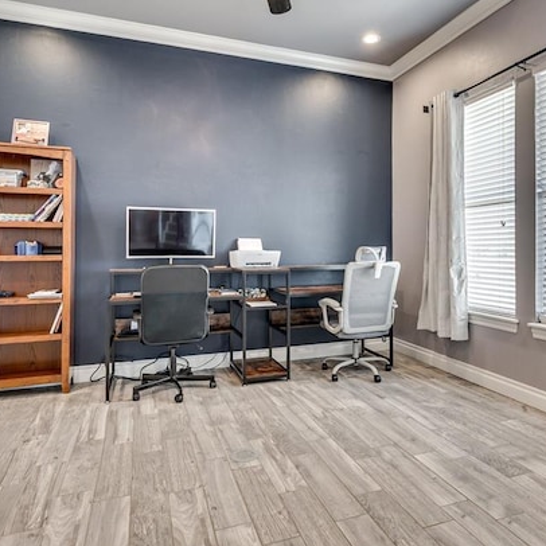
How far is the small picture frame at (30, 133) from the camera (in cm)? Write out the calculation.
Edge pixels: (11, 131), (49, 134)
Real size: about 29.3 cm
Apparent size = sqrt((49 - 11)^2 + (134 - 131)^2) = 38 px
Focal length: about 430 px
Depth = focal length * real size / apparent size = 430 * 29.3 / 38 = 331.6 cm
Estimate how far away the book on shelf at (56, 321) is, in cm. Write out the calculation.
Edge pixels: (62, 303), (51, 334)
Real size: about 24.9 cm
Apparent size = sqrt((62 - 51)^2 + (334 - 303)^2) = 33 px
Depth = focal length * real size / apparent size = 430 * 24.9 / 33 = 324.5 cm
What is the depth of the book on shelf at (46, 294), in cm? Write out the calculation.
Edge pixels: (27, 294), (62, 293)
Real size: about 26.9 cm
Apparent size = sqrt((62 - 27)^2 + (294 - 293)^2) = 35 px
Depth = focal length * real size / apparent size = 430 * 26.9 / 35 = 330.5 cm
